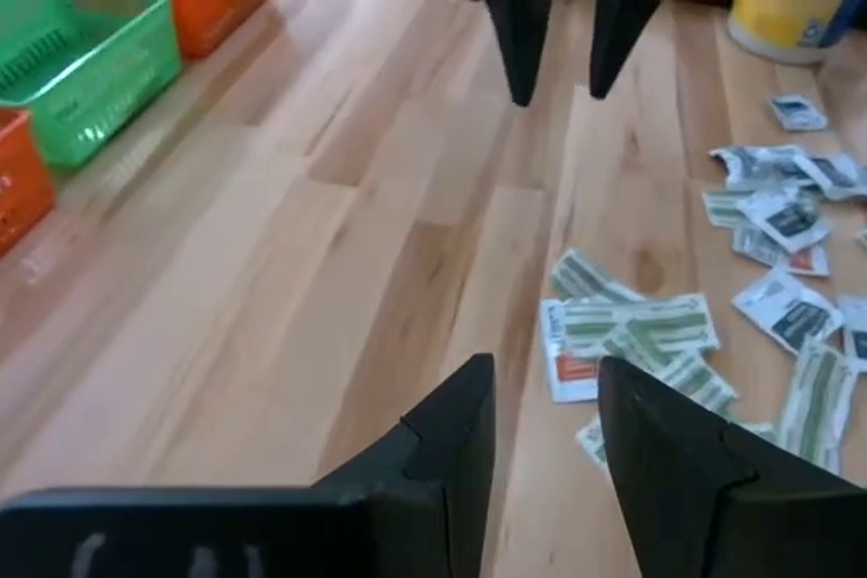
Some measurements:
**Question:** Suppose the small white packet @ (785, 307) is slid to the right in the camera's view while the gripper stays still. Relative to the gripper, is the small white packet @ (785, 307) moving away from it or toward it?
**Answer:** Away from it

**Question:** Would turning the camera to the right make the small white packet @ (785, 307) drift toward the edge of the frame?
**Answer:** No

